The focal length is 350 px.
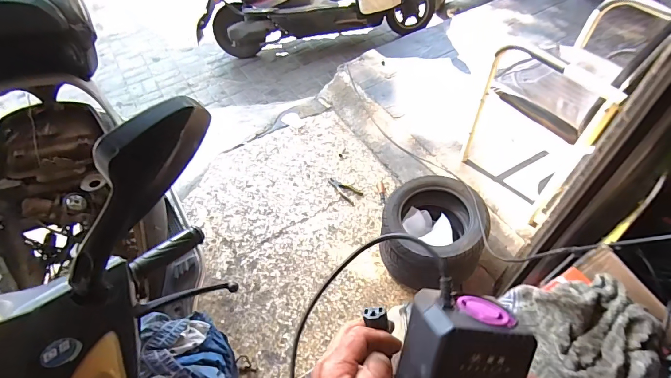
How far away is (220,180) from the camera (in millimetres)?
1770

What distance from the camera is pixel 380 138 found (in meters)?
1.803

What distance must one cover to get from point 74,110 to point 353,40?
6.513 ft

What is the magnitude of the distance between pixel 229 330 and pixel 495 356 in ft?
4.140

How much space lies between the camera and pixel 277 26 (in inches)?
97.33

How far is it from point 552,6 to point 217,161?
2.292m

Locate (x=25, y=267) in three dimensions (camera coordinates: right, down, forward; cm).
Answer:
(-88.8, 22.4, 101.4)

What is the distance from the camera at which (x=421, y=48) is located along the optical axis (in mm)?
2158

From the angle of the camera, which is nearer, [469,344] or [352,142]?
[469,344]

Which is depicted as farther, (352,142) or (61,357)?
(352,142)

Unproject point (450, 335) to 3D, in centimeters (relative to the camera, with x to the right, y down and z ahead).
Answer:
(8.0, 10.2, 24.7)

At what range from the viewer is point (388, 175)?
5.589ft

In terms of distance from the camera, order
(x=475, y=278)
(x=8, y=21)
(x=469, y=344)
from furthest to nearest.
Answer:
1. (x=475, y=278)
2. (x=8, y=21)
3. (x=469, y=344)

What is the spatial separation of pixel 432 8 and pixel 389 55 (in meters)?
0.757

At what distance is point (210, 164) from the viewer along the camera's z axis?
1.830 meters

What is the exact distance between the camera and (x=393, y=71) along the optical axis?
1.999m

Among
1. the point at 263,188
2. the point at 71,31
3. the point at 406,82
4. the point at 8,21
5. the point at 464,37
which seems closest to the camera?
the point at 8,21

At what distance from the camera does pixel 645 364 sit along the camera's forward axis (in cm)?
46.8

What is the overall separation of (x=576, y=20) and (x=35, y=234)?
280.7 cm

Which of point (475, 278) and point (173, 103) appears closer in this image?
point (173, 103)

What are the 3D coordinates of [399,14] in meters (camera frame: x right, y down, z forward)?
(0.463, -1.248, 2.538)

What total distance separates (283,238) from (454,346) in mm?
1341

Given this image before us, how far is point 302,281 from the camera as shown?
1425 mm
